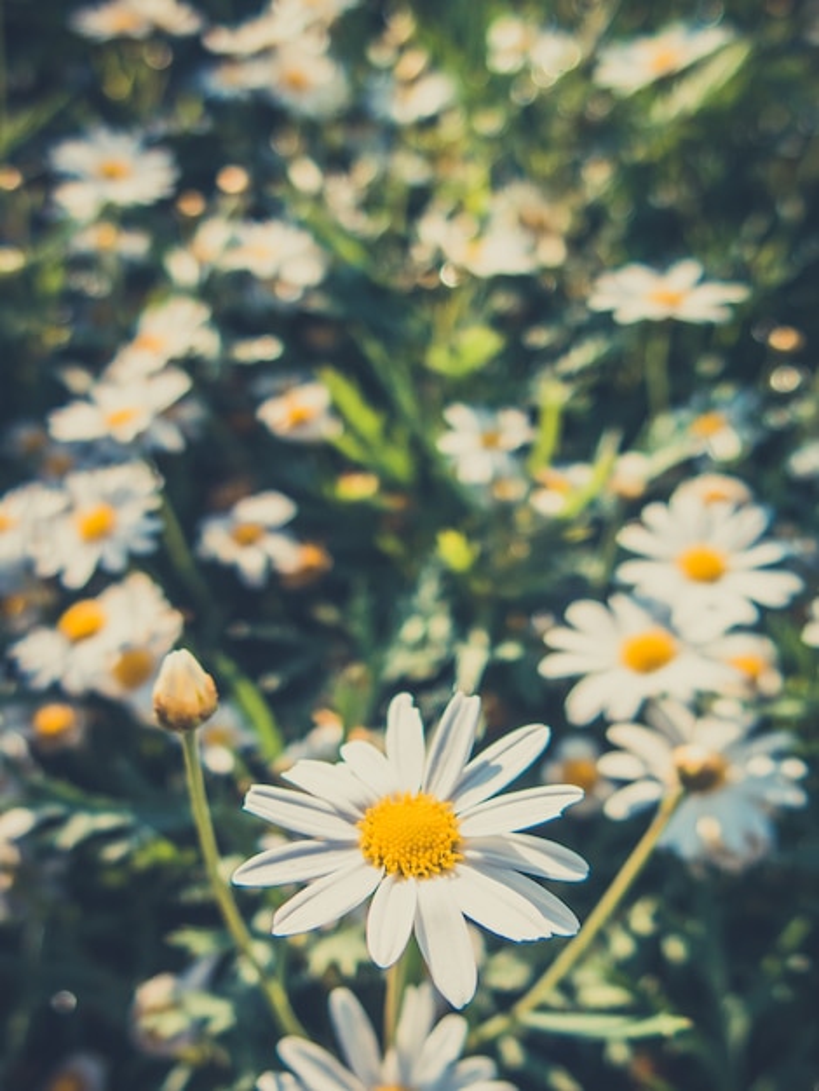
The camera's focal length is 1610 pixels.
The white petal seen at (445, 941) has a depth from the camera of nineteen centimetres.
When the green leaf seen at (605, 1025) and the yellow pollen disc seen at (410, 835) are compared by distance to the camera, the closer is the yellow pollen disc.
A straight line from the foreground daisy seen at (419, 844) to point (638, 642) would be eight centimetres long.
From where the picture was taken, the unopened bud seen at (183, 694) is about twenty centimetres away.
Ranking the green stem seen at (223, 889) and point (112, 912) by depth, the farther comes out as point (112, 912).
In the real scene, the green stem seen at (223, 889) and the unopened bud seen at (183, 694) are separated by three centimetres, point to point.
